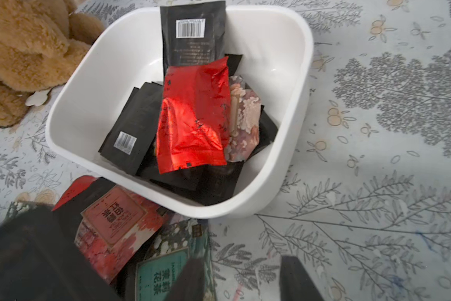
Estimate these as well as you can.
Operator: From the camera's point of view, does the brown plush toy near (32, 38) need to move closer or farther to get to the shiny red foil sachet near (195, 113)?
1. closer
2. farther
Robot: 1
Operator: If the shiny red foil sachet near (195, 113) stays put, which way does the brown plush toy near (32, 38) go to reach it, right or left?
1. left
2. right
Robot: 2
Operator: To get the brown plush toy near (32, 38) onto the shiny red foil sachet near (195, 113), is the required image direction down or up?
1. down
2. up
Robot: 1
Operator: If the gripper fingers can only open to 4 inches, is the shiny red foil sachet near (195, 113) narrow enough to fit between them?
1. Yes
2. No
Robot: 1
